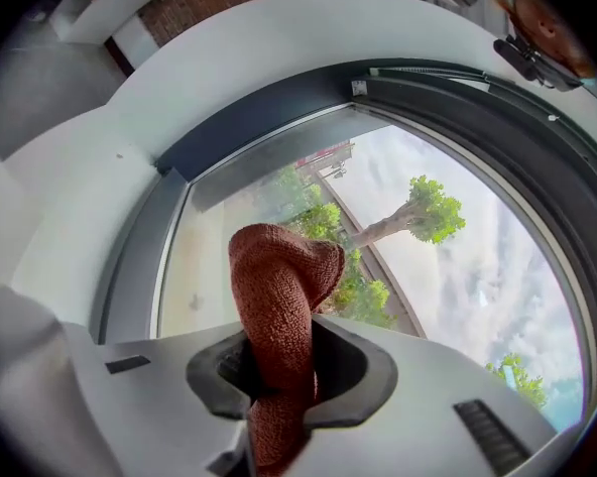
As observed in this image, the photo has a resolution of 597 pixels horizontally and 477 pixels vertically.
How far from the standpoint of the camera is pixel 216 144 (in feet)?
1.196

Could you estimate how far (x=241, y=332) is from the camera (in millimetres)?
74

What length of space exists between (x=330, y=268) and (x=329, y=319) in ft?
0.103

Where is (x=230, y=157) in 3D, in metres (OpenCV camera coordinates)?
(-0.200, -0.239, 0.401)

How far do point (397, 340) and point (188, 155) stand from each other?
0.556 m

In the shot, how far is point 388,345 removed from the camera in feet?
0.182

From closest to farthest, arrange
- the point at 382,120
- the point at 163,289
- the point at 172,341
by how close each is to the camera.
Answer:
1. the point at 172,341
2. the point at 163,289
3. the point at 382,120

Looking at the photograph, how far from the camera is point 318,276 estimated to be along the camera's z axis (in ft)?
0.299

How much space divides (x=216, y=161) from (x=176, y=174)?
0.130 metres

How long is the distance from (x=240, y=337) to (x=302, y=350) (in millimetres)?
33

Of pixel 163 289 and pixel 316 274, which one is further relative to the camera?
pixel 163 289

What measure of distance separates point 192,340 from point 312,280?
0.074 m

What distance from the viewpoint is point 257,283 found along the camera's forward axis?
7.6cm

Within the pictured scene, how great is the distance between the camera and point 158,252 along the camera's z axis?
9.50 inches

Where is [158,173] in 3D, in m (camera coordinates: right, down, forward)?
(-0.426, -0.199, 0.350)

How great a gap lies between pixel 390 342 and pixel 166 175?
1.777ft

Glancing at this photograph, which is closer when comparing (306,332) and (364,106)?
(306,332)

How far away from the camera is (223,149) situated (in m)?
0.380

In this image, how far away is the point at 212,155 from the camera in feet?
1.252

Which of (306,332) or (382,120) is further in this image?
(382,120)

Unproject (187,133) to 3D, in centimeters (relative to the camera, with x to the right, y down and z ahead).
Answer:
(-30.5, -29.0, 31.7)

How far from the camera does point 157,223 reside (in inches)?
10.41

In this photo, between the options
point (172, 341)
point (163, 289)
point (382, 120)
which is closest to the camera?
point (172, 341)
